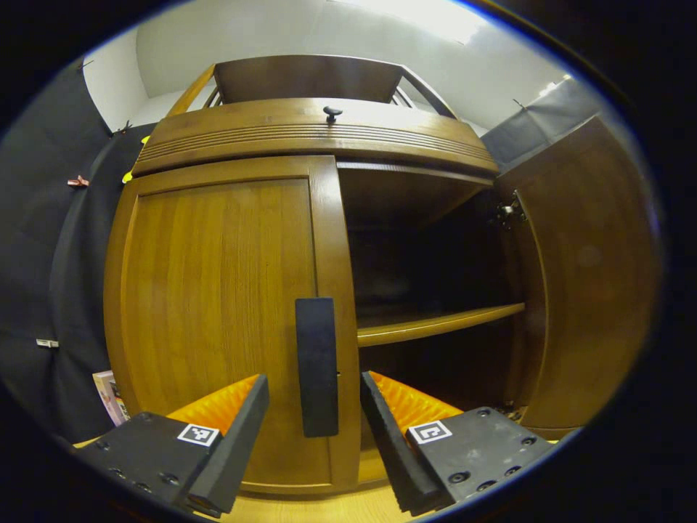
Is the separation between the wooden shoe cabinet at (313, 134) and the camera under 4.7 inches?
no
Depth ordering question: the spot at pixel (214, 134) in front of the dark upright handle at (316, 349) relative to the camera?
no
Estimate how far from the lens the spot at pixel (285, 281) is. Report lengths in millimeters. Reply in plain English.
From the lens, the spot at pixel (285, 281) is about 209 millimeters away.
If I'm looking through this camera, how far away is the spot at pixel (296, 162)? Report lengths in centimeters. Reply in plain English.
Seen from the camera, the spot at pixel (296, 162) lies at a depth of 23.8 centimeters.
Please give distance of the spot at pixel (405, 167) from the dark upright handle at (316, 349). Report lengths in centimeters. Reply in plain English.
A straight line from the spot at pixel (405, 167) to the dark upright handle at (316, 349) would be 26.8 centimeters long.
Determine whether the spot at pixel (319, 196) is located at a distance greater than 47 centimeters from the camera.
no
